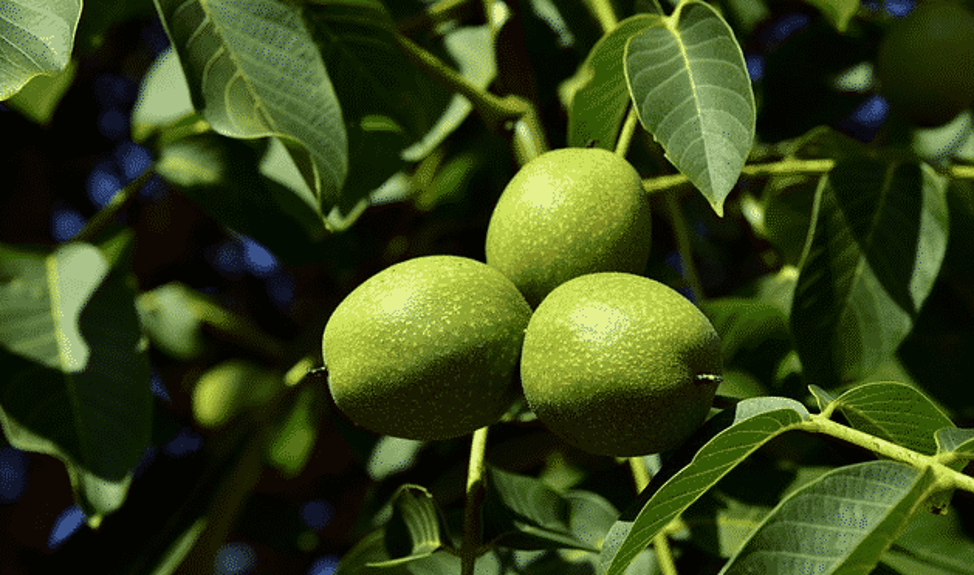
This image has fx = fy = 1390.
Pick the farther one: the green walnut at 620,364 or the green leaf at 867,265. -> green leaf
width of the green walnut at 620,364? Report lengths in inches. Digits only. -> 1.8
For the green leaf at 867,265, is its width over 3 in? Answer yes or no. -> No
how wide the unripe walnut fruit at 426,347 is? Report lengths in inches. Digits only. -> 1.7
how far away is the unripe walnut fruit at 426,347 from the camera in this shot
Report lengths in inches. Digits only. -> 12.6
